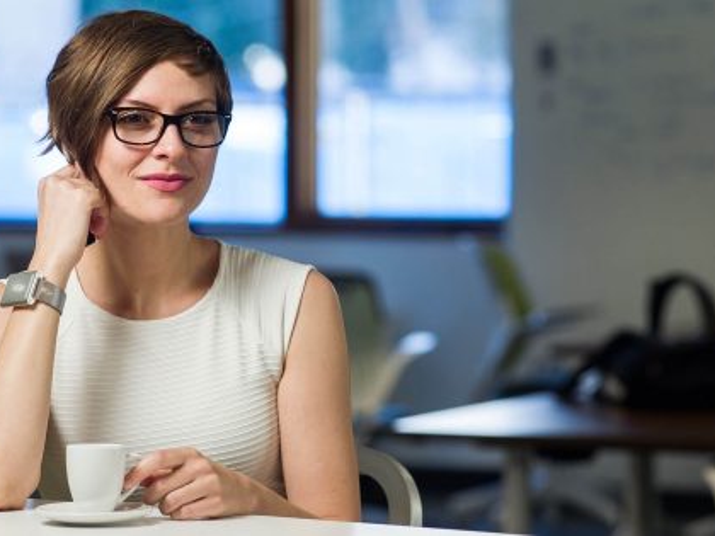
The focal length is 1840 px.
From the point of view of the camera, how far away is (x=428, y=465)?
8242mm

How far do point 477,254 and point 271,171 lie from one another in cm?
176

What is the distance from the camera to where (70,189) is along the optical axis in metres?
2.07

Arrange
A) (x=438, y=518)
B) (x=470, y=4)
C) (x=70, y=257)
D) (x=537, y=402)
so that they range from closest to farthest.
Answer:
(x=70, y=257)
(x=537, y=402)
(x=438, y=518)
(x=470, y=4)

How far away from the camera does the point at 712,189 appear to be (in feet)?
24.7

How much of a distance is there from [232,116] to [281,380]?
0.32 m

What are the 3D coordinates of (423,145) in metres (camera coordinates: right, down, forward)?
(0.30, -0.56, 8.41)

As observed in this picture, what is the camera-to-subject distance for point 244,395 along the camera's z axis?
219cm

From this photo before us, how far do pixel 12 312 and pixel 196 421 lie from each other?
0.27 m

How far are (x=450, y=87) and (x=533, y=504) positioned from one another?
213 centimetres

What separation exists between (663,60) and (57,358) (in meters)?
5.64

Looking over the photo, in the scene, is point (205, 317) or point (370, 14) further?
point (370, 14)

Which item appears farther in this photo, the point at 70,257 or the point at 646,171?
the point at 646,171

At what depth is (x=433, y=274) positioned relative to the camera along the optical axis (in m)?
8.27

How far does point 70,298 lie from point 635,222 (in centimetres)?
565

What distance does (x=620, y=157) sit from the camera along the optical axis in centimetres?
762

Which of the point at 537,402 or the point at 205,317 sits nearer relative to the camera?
the point at 205,317

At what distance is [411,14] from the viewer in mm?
8342

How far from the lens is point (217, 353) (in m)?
2.20

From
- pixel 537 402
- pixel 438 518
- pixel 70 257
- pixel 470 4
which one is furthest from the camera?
pixel 470 4

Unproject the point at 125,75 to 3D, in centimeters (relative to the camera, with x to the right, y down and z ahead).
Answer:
(-26, -22, 206)

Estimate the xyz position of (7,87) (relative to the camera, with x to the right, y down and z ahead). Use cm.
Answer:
(-174, -90, 913)

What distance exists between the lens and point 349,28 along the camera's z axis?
27.8 feet
